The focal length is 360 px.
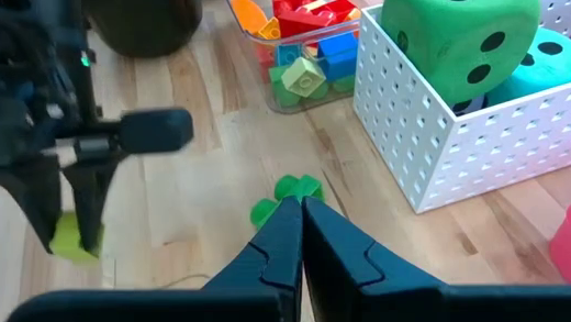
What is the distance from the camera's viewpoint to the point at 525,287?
37mm

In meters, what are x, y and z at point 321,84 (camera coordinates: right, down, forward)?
(0.038, -0.083, 0.388)

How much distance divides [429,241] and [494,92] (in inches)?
5.20

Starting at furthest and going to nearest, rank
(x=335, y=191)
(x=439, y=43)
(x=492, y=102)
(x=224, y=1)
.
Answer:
(x=224, y=1), (x=335, y=191), (x=492, y=102), (x=439, y=43)

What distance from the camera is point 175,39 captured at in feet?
1.57

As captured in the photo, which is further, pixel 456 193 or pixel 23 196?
pixel 456 193

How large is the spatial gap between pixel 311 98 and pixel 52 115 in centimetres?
26.8

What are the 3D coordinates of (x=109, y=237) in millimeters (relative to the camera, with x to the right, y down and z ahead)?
(-167, 73, 333)

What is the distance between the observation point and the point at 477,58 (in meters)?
0.24

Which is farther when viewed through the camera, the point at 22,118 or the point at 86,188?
the point at 86,188

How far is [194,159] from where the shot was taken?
0.38m

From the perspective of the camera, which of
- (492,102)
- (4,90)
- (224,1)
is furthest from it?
(224,1)

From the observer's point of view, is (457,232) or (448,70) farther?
(457,232)

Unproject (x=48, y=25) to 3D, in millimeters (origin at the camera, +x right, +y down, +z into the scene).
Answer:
(-142, -81, 206)

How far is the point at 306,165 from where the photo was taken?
36.4cm

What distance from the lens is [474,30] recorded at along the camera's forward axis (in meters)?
0.23

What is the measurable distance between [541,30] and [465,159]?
0.16 m

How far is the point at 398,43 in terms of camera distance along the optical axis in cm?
27.3

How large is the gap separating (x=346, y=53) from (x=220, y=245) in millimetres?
225

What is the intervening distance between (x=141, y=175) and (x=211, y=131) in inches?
3.53

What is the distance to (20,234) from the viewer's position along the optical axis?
0.34 metres

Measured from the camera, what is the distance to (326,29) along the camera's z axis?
36.4 cm

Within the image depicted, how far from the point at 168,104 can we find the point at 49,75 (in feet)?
0.80
